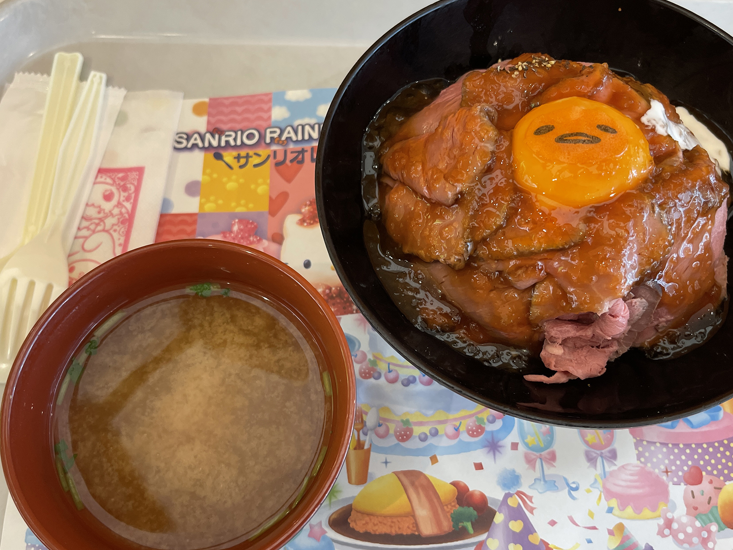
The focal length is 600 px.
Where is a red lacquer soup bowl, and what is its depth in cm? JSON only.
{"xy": [57, 363], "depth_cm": 18.9}
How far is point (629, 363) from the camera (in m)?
0.212
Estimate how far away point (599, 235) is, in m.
0.188
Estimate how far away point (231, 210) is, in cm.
24.5
